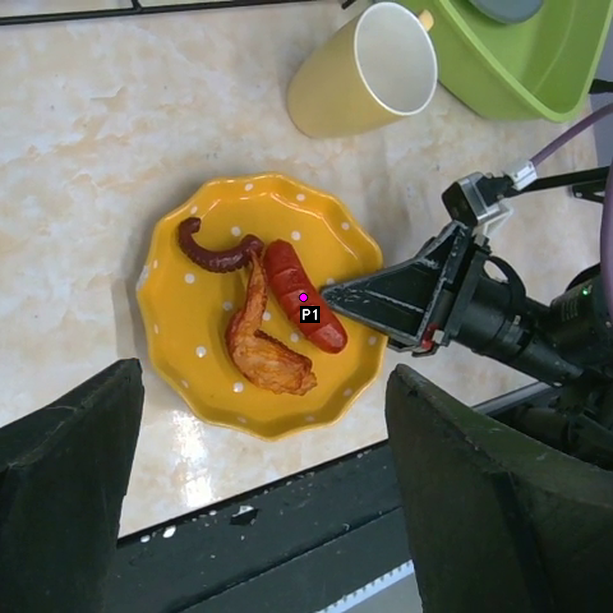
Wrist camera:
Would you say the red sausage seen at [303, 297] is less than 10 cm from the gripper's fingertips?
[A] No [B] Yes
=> [A]
